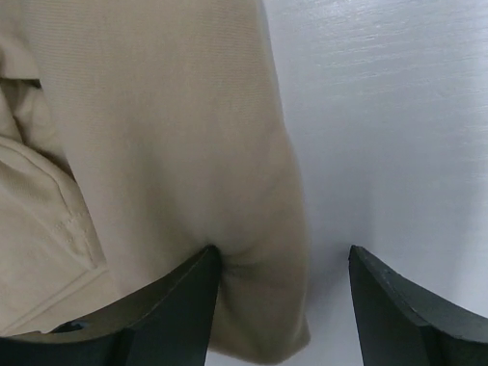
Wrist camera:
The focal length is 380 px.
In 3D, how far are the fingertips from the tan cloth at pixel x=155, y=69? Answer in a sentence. I'd put it at 8.1cm.
